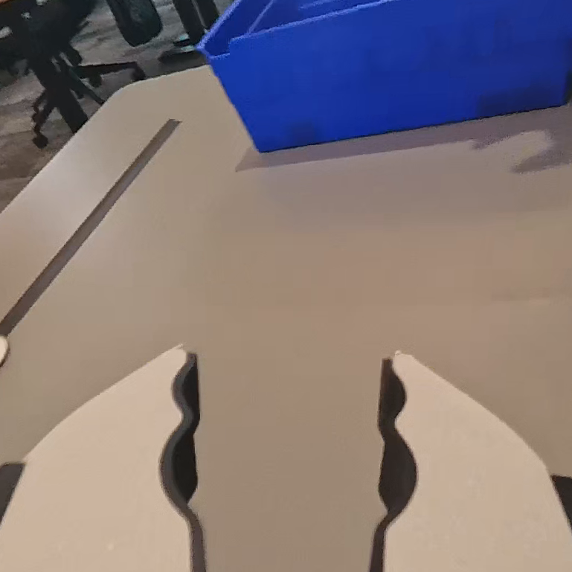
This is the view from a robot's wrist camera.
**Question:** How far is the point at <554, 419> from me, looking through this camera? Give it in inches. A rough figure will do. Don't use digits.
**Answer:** Eleven inches

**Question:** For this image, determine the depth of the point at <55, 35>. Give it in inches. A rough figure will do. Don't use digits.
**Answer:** One hundred five inches

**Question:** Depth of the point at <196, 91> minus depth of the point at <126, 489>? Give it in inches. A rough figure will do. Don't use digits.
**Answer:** Twenty-eight inches

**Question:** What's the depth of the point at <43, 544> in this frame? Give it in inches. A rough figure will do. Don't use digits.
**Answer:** Three inches

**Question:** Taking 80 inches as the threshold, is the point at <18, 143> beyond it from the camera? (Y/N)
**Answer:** Y

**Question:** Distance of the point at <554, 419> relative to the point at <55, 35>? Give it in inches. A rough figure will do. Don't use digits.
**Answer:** One hundred ten inches

